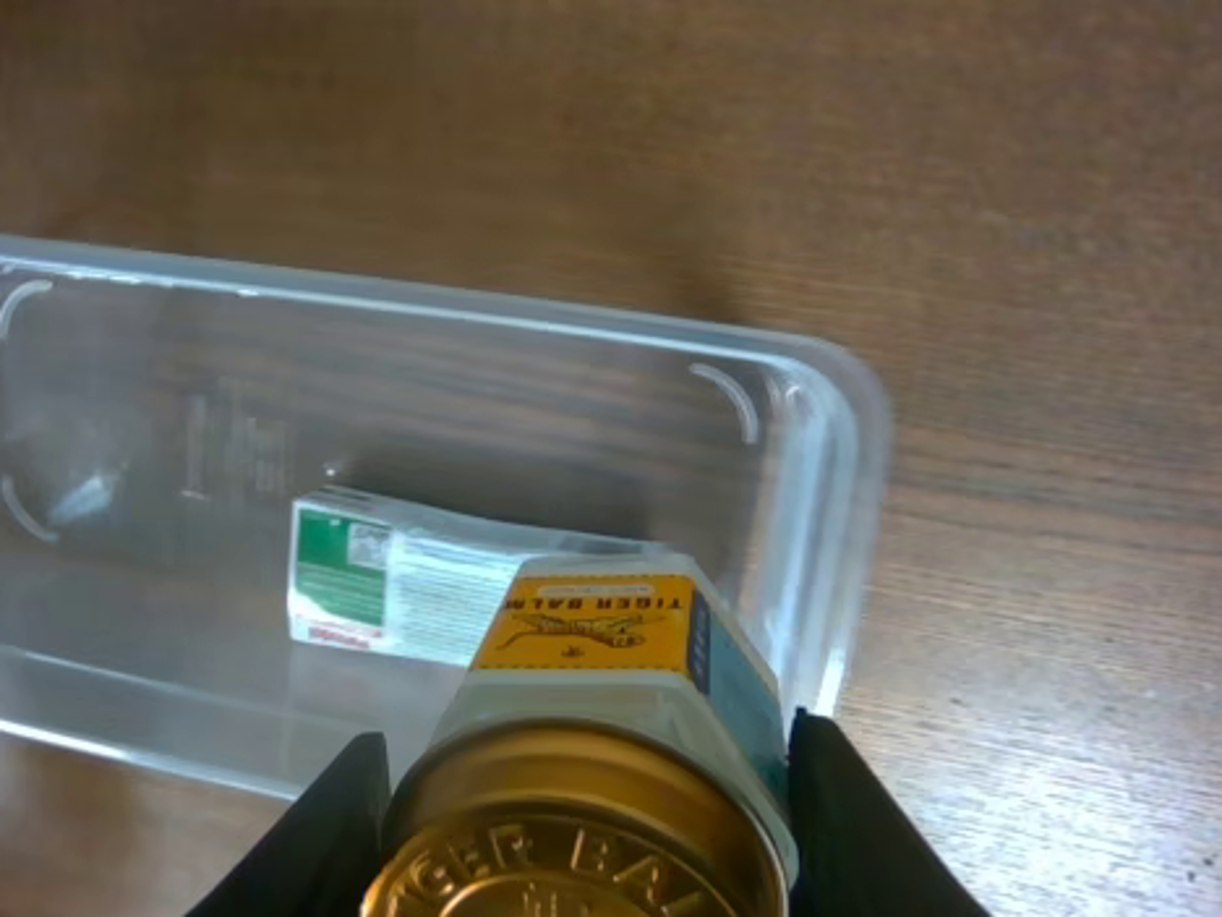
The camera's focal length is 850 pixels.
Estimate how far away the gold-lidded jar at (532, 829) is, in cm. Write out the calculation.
Actual span ≈ 3.3 cm
Endpoints: (385, 829), (763, 829)
Span in pixels = 763 − 385 = 378 px
Distance from the camera = focal length × actual span / span in pixels = 850 × 3.3 / 378 = 7.4 cm
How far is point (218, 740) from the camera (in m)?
0.34
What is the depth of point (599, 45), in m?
0.26
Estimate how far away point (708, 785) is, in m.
0.07
